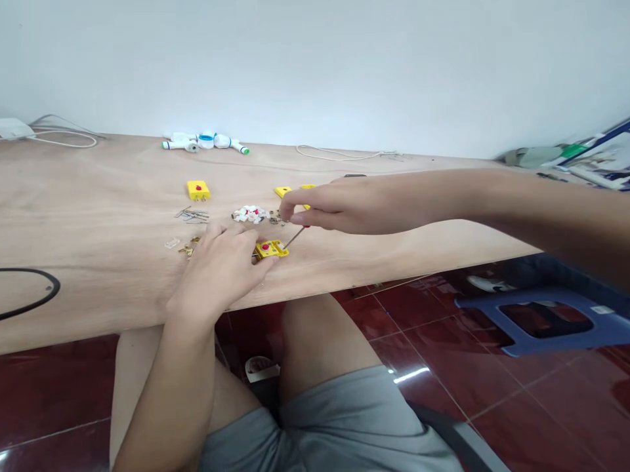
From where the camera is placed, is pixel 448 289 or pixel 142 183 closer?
pixel 142 183

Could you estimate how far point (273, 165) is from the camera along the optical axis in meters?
0.517

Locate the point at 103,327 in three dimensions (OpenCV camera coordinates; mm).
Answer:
(-207, 123, 159)

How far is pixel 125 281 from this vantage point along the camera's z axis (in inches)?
7.74

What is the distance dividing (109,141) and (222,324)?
1146 mm

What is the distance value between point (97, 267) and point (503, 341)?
1.879 m

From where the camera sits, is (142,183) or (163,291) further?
(142,183)

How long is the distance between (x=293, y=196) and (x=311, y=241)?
0.167m

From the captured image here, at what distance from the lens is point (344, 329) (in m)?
0.473

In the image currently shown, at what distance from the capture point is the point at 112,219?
0.244 m

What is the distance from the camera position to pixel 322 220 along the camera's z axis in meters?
0.209

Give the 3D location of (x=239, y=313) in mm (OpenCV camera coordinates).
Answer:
(-391, 543, 1026)

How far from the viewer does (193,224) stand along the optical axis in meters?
0.290

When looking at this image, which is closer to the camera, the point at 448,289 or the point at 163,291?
the point at 163,291

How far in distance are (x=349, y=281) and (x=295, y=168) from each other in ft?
1.300

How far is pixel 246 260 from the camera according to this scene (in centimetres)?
21.1

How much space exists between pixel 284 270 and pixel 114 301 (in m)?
0.211

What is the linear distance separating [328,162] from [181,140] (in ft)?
1.318

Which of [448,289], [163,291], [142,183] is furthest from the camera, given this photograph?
[448,289]

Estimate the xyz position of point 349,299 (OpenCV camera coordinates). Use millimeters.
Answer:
(155, 413, 1104)

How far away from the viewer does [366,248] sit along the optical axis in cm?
40.1

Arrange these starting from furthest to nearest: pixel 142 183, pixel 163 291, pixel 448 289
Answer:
pixel 448 289 → pixel 142 183 → pixel 163 291

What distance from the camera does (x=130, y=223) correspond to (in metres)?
0.251
